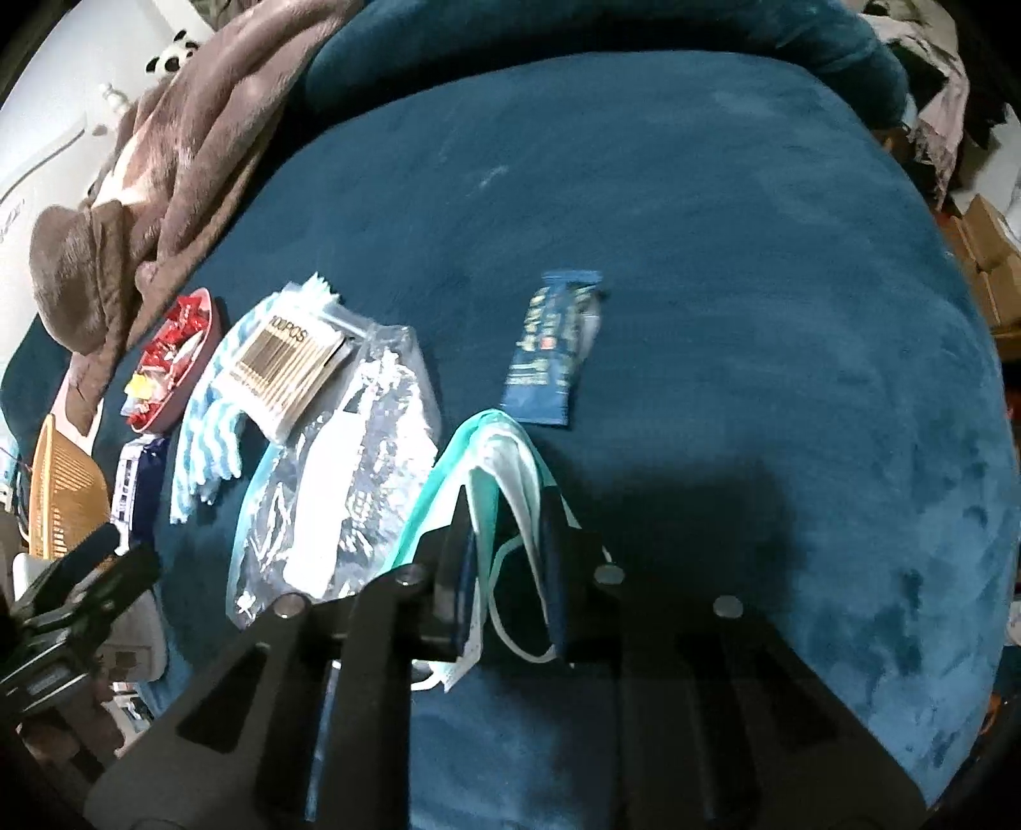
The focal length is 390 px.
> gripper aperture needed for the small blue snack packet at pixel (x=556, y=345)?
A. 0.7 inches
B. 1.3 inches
B
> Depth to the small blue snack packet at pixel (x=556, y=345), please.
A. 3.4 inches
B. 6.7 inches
B
